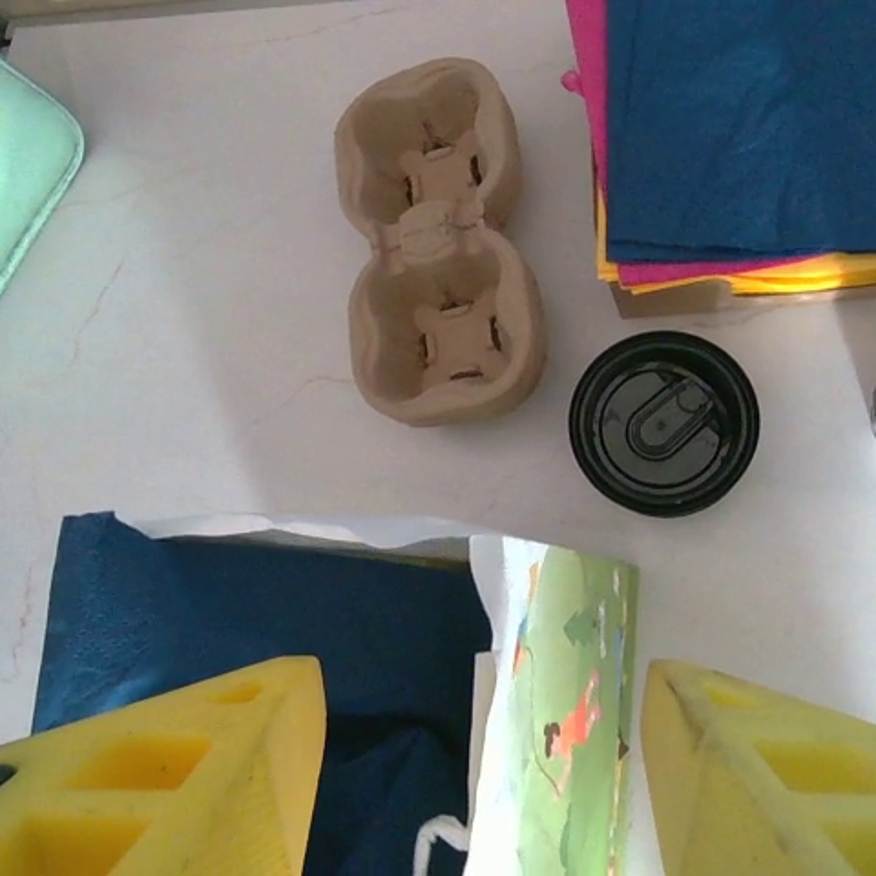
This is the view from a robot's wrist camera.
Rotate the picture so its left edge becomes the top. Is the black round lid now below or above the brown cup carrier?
below
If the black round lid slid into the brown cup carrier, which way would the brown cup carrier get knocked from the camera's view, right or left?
left
